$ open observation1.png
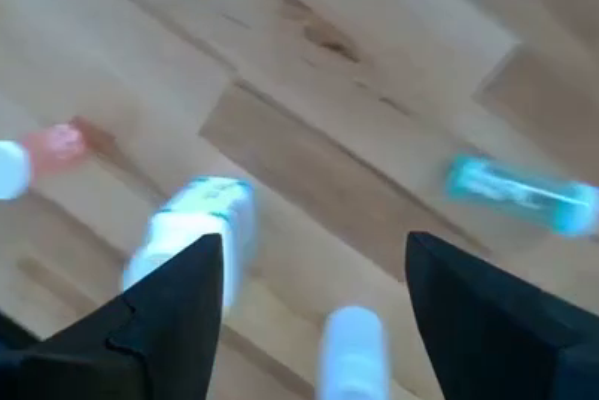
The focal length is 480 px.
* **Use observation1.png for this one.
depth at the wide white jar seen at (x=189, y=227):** 20.3 centimeters
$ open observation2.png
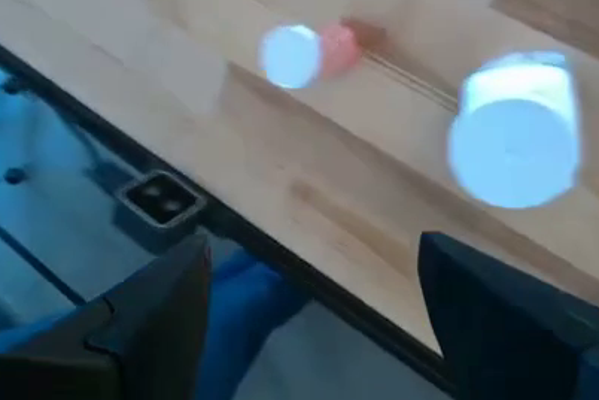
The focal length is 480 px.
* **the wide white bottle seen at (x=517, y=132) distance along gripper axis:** 5.4 centimeters
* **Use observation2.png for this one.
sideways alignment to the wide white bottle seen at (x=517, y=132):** right by 6.8 centimeters
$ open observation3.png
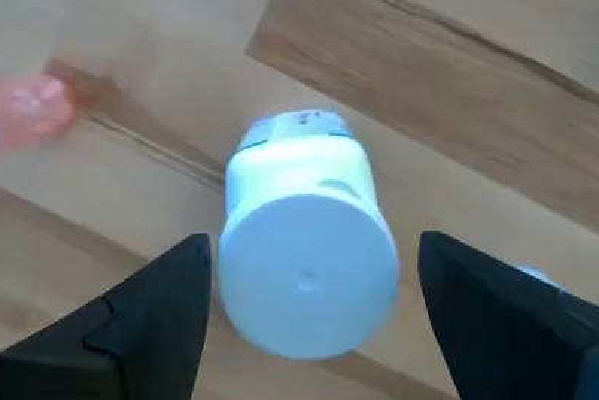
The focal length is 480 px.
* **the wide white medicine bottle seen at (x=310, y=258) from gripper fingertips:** 1.2 centimeters
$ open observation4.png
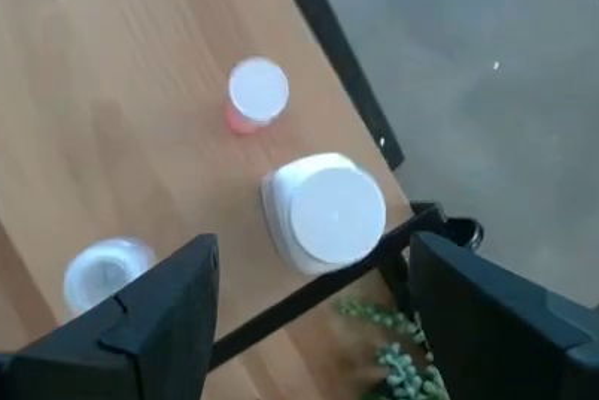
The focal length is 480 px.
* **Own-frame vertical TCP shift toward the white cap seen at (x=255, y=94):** up
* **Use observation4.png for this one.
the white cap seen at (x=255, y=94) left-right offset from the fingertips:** left by 2.0 centimeters
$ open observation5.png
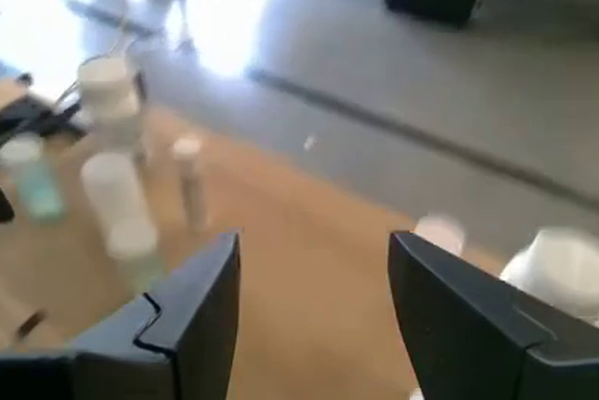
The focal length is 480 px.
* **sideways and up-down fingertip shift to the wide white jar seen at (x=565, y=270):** right by 12.3 centimeters, then down by 6.7 centimeters
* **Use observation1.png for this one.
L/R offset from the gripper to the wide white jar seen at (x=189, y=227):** left by 4.7 centimeters
